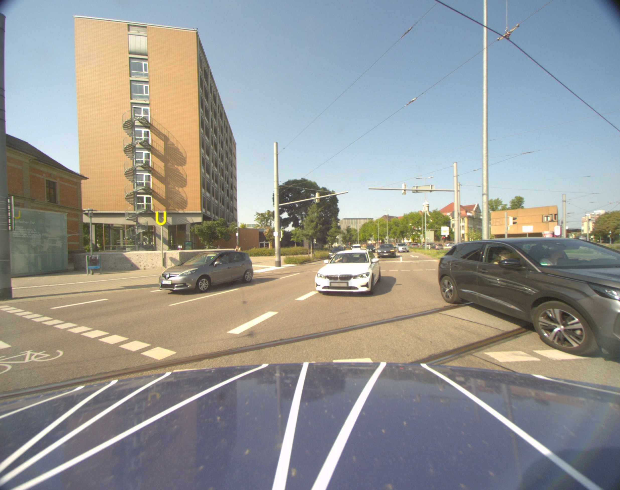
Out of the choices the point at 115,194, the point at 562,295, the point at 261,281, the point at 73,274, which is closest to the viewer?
the point at 562,295

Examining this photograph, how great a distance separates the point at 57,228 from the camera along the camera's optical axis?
15630 mm

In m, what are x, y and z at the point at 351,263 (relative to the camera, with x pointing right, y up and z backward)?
(1.78, -0.83, -9.93)

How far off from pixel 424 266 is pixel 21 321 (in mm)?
19085

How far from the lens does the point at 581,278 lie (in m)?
3.45

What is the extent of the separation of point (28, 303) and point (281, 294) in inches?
367

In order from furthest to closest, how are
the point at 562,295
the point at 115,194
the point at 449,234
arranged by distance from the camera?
the point at 449,234 > the point at 115,194 > the point at 562,295

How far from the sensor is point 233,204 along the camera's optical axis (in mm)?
72486

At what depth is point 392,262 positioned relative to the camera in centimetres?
2113

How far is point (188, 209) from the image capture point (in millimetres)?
38087

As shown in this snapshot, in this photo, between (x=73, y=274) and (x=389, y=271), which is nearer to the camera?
(x=389, y=271)

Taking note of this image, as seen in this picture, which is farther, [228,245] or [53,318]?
[228,245]

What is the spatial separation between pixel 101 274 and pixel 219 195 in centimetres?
4042

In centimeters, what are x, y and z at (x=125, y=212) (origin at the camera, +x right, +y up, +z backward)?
(-2990, 515, -3658)

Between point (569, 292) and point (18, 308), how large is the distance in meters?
14.3

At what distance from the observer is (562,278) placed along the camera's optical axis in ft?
11.6

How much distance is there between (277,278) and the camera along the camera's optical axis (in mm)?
13331

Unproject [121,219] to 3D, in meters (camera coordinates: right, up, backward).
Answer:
(-30.74, 4.05, -36.72)

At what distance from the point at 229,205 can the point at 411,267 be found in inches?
2333

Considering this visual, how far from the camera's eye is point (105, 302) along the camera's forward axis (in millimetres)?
8248

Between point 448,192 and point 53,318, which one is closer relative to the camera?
point 53,318

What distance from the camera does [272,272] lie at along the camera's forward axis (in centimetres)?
1681

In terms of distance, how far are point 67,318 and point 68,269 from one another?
48.9 ft
